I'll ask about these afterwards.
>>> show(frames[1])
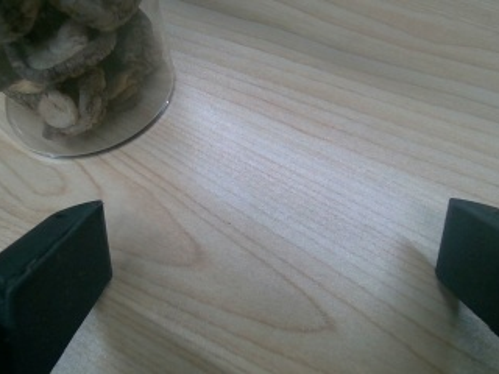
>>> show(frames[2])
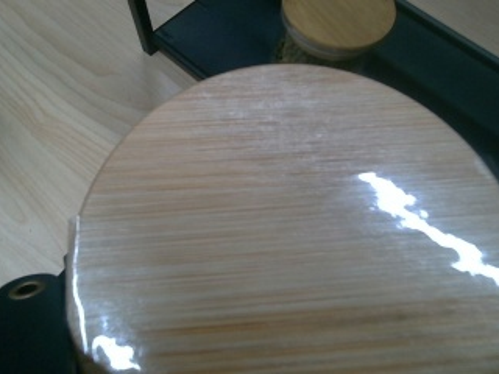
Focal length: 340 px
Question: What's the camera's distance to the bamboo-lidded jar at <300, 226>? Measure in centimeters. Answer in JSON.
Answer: {"value_cm": 6.6}

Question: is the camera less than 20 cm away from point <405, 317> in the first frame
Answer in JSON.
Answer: {"value": true}

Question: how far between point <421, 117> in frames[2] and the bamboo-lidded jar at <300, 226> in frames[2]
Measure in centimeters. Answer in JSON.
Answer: {"value_cm": 3.7}

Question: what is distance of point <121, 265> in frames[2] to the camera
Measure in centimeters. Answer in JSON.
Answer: {"value_cm": 6.2}

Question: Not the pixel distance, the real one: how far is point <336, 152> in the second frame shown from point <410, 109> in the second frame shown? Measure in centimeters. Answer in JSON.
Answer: {"value_cm": 2.0}

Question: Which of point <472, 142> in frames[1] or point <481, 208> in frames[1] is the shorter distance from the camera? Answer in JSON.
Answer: {"value": "point <481, 208> in frames[1]"}

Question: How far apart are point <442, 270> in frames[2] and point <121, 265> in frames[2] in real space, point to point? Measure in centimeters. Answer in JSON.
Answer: {"value_cm": 6.0}

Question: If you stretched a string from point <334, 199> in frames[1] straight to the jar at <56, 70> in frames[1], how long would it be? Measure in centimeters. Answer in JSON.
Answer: {"value_cm": 7.8}

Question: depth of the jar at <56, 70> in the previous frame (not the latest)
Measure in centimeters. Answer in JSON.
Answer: {"value_cm": 7.7}

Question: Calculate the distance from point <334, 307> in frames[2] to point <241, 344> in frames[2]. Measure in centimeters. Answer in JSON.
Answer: {"value_cm": 1.8}

